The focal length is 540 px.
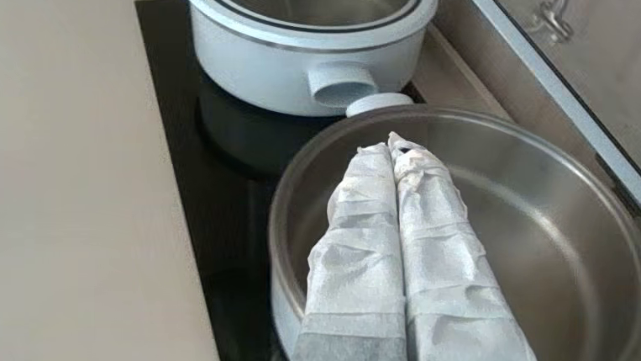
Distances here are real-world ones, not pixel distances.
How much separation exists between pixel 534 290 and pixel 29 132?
592 millimetres

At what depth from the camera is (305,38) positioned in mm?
615

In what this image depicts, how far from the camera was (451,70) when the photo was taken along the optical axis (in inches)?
31.07

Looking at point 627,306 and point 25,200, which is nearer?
point 627,306

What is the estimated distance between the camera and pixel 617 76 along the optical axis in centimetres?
55.6

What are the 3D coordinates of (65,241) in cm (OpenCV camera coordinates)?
(-25.3, 6.1, 55.2)

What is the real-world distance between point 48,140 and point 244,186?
0.788ft

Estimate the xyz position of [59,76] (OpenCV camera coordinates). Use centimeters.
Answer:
(-34.4, -13.7, 73.2)

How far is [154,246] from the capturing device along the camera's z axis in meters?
0.554

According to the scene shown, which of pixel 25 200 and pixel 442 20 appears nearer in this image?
pixel 25 200

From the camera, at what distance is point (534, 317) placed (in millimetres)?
503

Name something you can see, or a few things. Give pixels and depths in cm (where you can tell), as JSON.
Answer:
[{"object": "lid", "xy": [564, 108]}, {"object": "pot", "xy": [548, 236], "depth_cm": 55.3}]

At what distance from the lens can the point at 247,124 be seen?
0.688m

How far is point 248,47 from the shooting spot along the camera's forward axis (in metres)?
0.649

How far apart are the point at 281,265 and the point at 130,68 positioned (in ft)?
1.511

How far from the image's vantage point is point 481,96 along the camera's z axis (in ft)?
2.428

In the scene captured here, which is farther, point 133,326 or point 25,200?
point 25,200

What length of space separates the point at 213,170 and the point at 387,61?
0.247 meters
